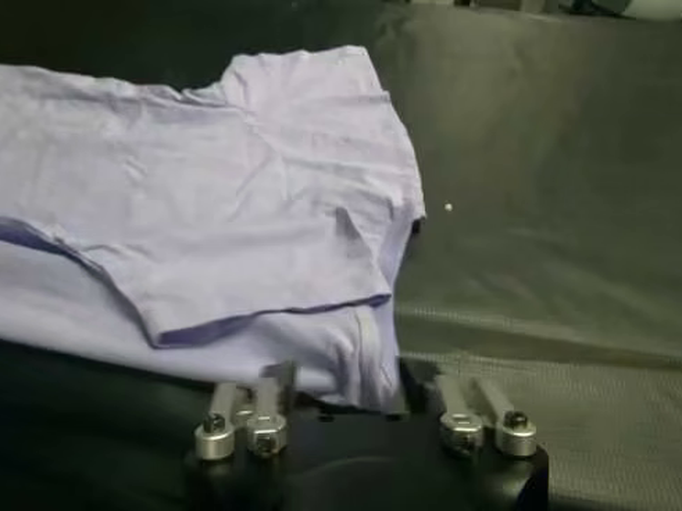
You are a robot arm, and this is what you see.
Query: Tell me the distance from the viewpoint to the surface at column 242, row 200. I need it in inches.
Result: roughly 14.3 in
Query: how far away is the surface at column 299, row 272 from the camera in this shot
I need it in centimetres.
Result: roughly 31.4 cm
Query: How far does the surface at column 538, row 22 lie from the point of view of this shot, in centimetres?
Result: roughly 57.1 cm
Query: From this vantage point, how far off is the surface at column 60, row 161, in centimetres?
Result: roughly 39.2 cm
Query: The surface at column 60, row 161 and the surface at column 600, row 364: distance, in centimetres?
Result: roughly 44.6 cm
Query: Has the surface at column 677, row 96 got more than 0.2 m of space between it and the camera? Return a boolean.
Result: true
